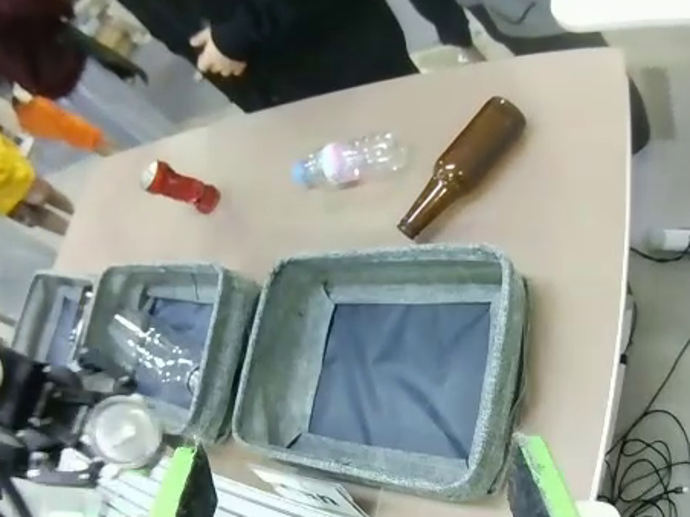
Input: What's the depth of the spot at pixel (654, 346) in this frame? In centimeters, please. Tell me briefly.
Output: Depth: 123.6 centimeters.
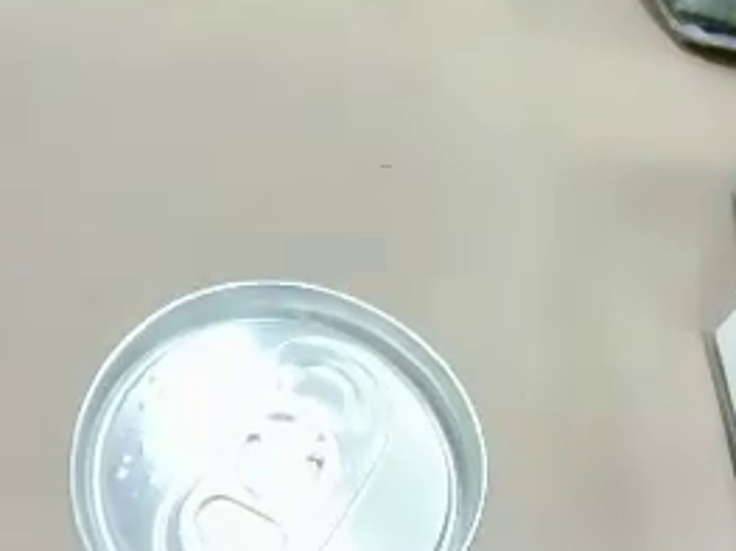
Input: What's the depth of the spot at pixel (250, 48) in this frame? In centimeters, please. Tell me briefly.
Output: Depth: 40.1 centimeters.
